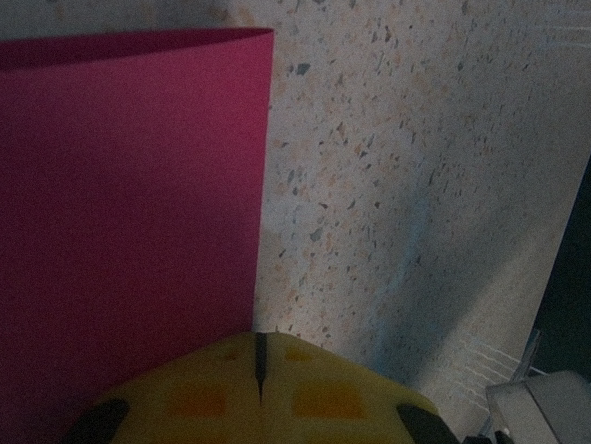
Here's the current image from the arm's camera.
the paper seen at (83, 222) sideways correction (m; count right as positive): -0.023
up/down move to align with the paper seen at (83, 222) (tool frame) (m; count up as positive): 0.046
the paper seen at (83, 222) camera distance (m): 0.054
